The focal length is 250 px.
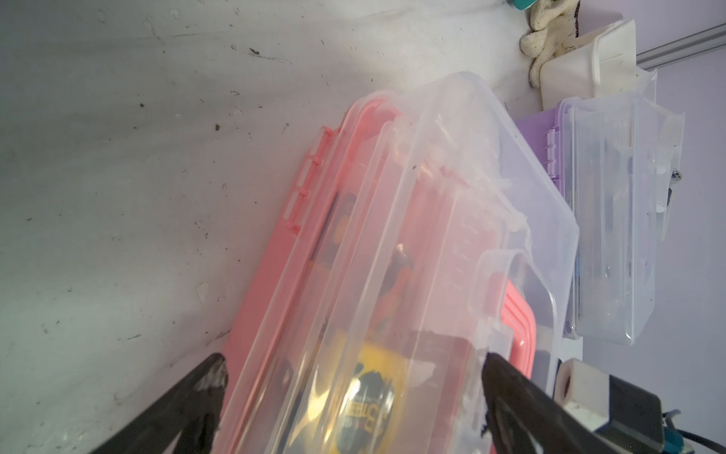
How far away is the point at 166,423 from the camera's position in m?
0.07

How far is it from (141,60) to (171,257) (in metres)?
0.10

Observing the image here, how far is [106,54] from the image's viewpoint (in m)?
0.13

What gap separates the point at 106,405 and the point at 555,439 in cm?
19.4

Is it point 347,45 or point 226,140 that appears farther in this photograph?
point 347,45

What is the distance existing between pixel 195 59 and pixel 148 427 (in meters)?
0.17

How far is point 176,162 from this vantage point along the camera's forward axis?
5.69 inches

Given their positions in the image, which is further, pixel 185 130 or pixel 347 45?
pixel 347 45

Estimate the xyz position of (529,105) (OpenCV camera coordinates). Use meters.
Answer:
(0.270, -0.175, 0.401)

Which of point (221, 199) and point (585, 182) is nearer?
point (221, 199)

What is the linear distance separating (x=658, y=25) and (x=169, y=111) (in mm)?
823

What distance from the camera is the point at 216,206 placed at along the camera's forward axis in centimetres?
15.6

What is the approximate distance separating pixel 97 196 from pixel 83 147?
0.074 feet

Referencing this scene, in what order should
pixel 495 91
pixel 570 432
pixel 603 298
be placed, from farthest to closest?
pixel 495 91 > pixel 603 298 > pixel 570 432

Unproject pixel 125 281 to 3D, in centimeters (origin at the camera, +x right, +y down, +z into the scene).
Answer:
(-12.2, 2.8, 13.3)

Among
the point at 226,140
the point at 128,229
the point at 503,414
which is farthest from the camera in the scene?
the point at 226,140

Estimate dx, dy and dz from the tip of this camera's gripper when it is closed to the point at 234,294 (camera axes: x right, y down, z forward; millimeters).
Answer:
(-80, -8, 68)

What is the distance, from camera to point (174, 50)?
143mm

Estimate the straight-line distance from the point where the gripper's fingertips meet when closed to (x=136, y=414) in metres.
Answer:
0.14

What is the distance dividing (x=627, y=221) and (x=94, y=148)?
47.8 centimetres

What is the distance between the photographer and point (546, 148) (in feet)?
1.00

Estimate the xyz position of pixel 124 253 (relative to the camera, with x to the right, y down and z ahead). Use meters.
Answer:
(-0.123, 0.015, 0.133)

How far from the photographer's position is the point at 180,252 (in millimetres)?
147

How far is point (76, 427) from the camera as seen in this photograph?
12.4 cm

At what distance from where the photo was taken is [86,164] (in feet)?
0.41

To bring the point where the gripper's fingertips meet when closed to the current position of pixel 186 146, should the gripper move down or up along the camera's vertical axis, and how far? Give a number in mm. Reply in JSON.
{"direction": "up", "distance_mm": 93}

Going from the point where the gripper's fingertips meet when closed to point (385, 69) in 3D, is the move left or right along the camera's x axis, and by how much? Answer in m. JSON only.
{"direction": "right", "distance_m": 0.024}
